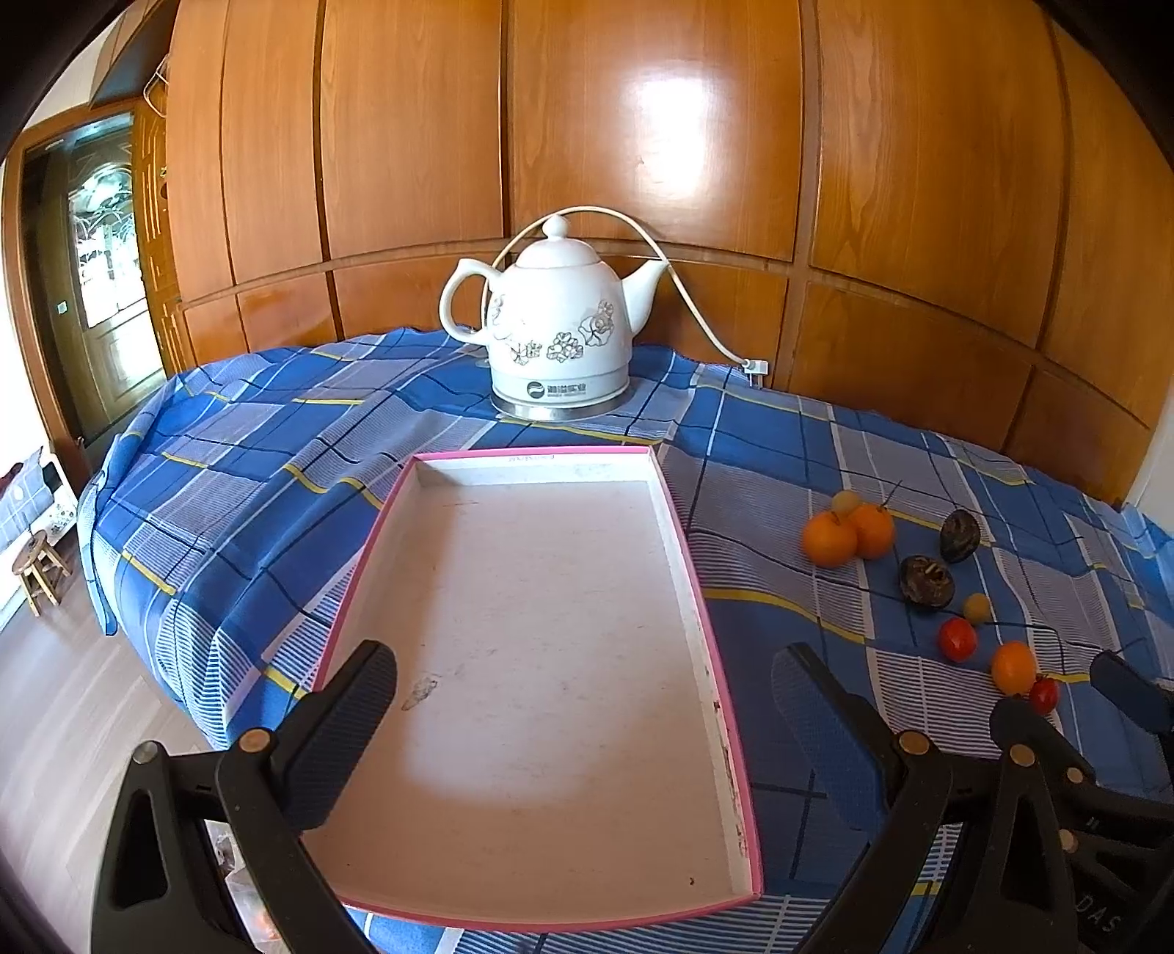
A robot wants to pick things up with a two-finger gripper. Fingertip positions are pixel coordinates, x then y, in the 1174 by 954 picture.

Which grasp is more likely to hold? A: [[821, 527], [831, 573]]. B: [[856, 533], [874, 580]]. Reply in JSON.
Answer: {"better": "A", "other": "misses"}

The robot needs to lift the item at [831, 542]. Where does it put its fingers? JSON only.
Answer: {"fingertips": [[788, 542], [861, 553]]}

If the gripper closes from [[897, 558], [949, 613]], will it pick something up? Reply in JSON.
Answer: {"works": true}

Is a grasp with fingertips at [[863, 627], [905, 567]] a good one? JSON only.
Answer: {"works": false, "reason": "finger_hits_object"}

